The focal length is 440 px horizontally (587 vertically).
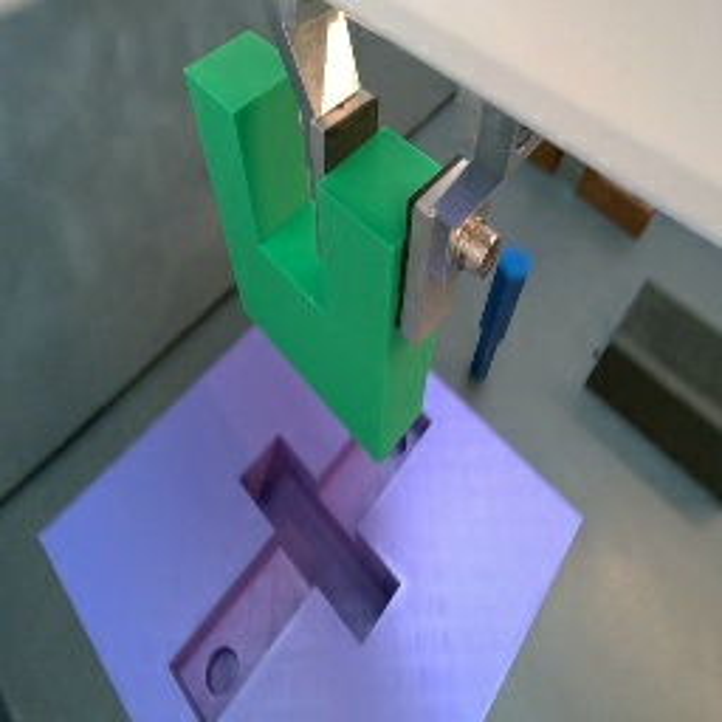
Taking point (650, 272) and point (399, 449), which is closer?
point (399, 449)

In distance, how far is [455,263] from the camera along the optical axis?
0.117 metres

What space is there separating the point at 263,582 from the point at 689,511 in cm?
31.2

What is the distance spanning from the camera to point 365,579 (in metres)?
0.289

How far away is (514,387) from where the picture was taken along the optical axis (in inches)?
14.60

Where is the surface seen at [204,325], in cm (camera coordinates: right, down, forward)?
(-13.1, -2.6, 39.1)

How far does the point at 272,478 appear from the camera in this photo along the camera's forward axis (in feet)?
1.019

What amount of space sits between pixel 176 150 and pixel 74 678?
29.7 centimetres

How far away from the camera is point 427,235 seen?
11.3cm

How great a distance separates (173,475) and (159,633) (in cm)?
6.9

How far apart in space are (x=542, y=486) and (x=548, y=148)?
1.071 feet

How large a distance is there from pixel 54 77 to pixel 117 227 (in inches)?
3.37

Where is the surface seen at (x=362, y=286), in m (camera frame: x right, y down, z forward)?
(0.003, -0.018, 0.139)

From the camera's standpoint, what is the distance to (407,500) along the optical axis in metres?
0.270

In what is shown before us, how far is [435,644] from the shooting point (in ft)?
0.772

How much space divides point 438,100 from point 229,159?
43.7cm

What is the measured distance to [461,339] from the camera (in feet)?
1.284

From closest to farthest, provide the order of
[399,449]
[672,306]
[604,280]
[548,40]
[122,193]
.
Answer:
[548,40], [399,449], [122,193], [672,306], [604,280]

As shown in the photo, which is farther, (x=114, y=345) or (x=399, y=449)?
(x=114, y=345)

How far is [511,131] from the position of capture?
0.098 meters

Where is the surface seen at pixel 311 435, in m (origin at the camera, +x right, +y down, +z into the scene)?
(-0.027, 0.035, 0.288)

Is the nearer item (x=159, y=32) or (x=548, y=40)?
(x=548, y=40)

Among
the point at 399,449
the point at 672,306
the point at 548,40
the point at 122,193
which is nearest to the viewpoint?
the point at 548,40
